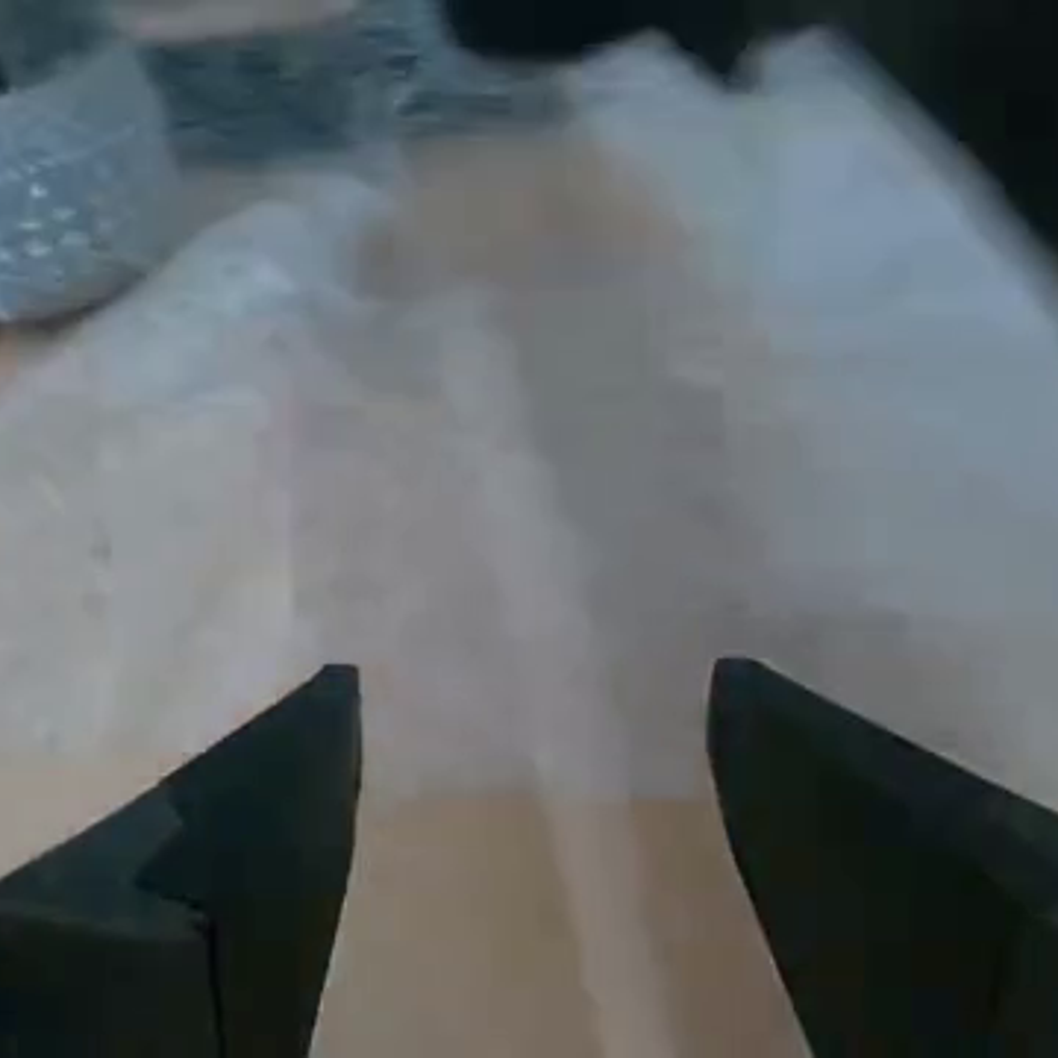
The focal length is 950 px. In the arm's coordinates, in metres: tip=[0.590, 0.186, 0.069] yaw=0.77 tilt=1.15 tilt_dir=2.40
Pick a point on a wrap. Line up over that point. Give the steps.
Wrap: at (471, 442)
Going straight down, the gripper lands at: (560, 929)
Gap right in the picture ≈ -0.012 m
Gap up in the picture ≈ 0.121 m
Picture right, in the arm's axes = (cos(yaw), sin(yaw)) = (cos(0.77), sin(0.77)) = (0.718, 0.696)
Picture up, in the arm's axes = (-sin(yaw), cos(yaw)) = (-0.696, 0.718)
Move = gap right × picture right + gap up × picture up = -0.012 × (0.718, 0.696) + 0.121 × (-0.696, 0.718) = (-0.093, 0.079) m
Goal = tip + move = (0.590, 0.186) + (-0.093, 0.079) = (0.497, 0.265) m
Distance to move = √((-0.093)² + 0.079²) = 0.122 m
Lined up before the move (within 0.02 m)? 0.122 ≥ 0.02, so no
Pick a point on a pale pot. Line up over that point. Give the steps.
Pale pot: at (4, 192)
Going straight down, the gripper lands at: (560, 929)
Gap right in the picture ≈ -0.132 m
Gap up in the picture ≈ 0.183 m
Picture right, in the arm's axes = (cos(yaw), sin(yaw)) = (cos(0.77), sin(0.77)) = (0.718, 0.696)
Picture up, in the arm's axes = (-sin(yaw), cos(yaw)) = (-0.696, 0.718)
Move = gap right × picture right + gap up × picture up = -0.132 × (0.718, 0.696) + 0.183 × (-0.696, 0.718) = (-0.222, 0.040) m
Goal = tip + move = (0.590, 0.186) + (-0.222, 0.040) = (0.368, 0.226) m
Distance to move = √((-0.222)² + 0.040²) = 0.226 m
Lined up before the move (within 0.02 m)? 0.226 ≥ 0.02, so no
